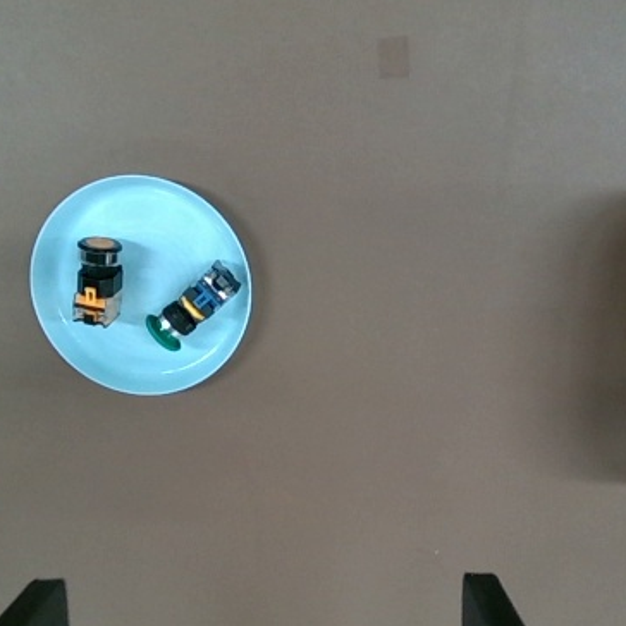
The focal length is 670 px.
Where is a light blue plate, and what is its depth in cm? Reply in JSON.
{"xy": [171, 233], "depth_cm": 55.1}
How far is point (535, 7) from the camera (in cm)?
49.6
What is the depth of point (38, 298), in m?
0.56
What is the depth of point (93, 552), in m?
0.64
